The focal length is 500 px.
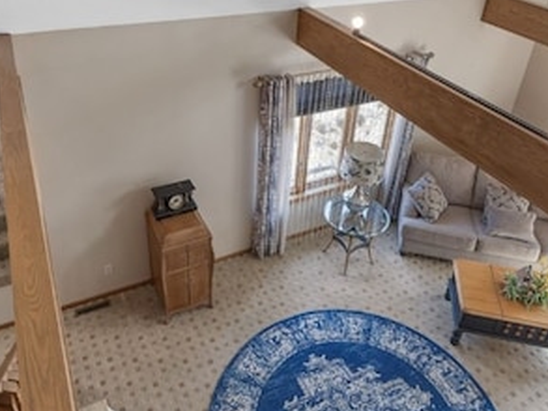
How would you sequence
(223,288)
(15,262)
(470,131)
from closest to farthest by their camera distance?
(15,262), (470,131), (223,288)

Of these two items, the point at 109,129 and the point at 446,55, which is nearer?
the point at 109,129

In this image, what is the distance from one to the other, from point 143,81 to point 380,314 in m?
2.98

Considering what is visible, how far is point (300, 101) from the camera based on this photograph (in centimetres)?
489

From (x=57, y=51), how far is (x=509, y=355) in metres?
4.50

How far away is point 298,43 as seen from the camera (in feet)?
14.0

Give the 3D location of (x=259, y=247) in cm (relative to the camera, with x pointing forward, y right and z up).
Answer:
(549, -10, -44)

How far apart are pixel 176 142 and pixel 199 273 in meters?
1.17

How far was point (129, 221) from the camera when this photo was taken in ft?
15.8

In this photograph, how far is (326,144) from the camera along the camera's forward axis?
18.3ft

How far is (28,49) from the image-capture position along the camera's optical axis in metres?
3.70

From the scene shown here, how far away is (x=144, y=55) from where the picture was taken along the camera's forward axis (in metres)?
4.05

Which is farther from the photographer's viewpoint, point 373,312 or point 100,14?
point 373,312

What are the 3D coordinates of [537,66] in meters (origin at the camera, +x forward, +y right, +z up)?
(5.93, 3.46, 1.85)

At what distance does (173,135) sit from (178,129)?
0.07m

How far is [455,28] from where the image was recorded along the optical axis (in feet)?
17.1

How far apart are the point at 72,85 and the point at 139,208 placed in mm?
1244

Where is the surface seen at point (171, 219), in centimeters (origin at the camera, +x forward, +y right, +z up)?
(466, -82, -11)

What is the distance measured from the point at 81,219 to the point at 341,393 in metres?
2.59

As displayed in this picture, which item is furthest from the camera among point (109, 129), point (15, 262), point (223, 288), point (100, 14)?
point (223, 288)

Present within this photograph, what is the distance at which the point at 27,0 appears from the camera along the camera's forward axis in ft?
10.3

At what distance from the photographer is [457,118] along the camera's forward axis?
240 centimetres

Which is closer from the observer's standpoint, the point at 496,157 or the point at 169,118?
the point at 496,157
